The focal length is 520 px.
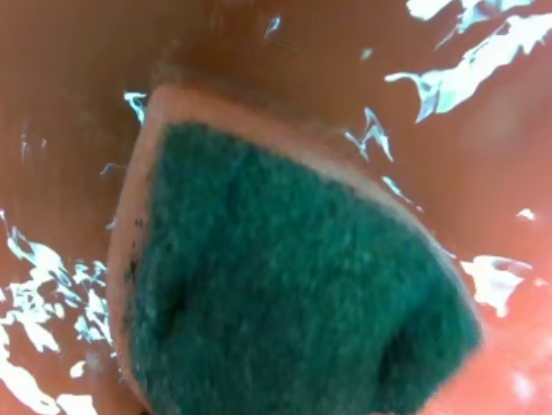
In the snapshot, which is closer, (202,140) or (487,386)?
(202,140)

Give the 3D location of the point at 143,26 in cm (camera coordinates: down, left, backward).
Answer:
(-2.6, 1.9, -7.3)

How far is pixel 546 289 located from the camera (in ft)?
0.302

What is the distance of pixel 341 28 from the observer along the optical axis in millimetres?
74

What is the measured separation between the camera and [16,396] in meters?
0.100

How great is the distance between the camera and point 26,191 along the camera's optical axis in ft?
0.269

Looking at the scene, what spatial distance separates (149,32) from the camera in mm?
73

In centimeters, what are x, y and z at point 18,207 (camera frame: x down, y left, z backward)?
(0.0, 4.4, -8.3)

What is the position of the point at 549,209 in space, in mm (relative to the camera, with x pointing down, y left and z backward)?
(0, -42, -86)

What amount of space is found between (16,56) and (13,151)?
1.5cm

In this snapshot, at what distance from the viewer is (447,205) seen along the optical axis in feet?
0.279

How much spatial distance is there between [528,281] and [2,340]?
0.095m

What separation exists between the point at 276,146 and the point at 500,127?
3.3 cm

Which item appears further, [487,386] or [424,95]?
[487,386]

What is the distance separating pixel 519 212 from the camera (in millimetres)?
86

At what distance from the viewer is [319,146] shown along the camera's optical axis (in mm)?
79

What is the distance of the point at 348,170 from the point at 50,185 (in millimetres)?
48

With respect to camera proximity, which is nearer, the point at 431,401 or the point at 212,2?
the point at 212,2

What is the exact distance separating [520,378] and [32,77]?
0.098 meters

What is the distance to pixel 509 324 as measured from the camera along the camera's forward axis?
94mm

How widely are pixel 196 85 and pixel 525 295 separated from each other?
6.4 centimetres
